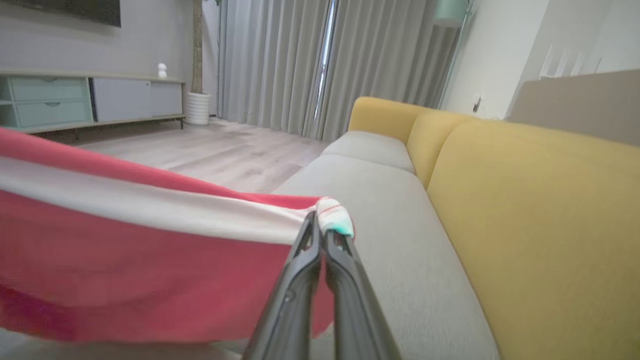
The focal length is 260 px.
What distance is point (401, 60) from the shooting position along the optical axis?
10.160 feet

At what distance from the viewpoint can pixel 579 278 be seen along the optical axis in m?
0.33

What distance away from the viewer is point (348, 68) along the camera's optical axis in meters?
3.25

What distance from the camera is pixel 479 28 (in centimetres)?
224.2

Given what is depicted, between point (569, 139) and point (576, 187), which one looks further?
point (569, 139)

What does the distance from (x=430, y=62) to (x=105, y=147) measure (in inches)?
129.69

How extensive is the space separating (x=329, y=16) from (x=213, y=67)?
161.1cm

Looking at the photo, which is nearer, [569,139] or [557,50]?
[569,139]

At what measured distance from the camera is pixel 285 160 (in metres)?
2.35

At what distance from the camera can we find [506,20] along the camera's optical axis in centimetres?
166.0

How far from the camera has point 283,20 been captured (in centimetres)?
328.1

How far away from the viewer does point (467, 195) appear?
78.8 cm

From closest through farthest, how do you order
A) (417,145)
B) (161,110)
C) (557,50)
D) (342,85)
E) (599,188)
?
1. (599,188)
2. (557,50)
3. (417,145)
4. (161,110)
5. (342,85)

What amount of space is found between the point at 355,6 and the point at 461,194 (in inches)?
119.71

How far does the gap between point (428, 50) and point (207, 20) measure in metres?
2.65

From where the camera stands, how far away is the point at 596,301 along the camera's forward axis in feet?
0.97

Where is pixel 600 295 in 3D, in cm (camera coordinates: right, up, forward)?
(35.7, -14.6, 29.4)

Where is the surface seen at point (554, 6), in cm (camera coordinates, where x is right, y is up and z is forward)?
(110.0, 81.9, 117.7)

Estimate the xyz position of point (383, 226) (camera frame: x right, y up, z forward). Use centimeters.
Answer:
(16.6, -12.2, 65.5)

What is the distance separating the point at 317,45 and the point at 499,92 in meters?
2.37

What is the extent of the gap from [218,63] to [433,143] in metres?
3.25

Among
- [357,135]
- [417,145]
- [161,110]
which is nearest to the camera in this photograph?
[417,145]

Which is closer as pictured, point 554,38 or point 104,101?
point 554,38
